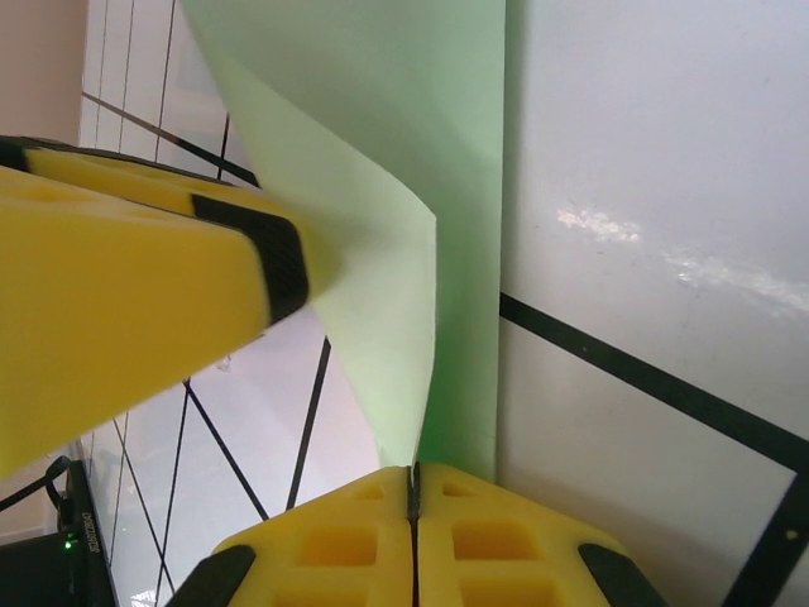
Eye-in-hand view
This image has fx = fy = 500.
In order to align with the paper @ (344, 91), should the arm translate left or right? Should be left.
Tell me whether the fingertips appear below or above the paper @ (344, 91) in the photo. The fingertips appear below the paper @ (344, 91) in the photo.
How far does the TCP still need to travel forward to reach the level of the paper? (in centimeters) Something like 4.7 centimeters.
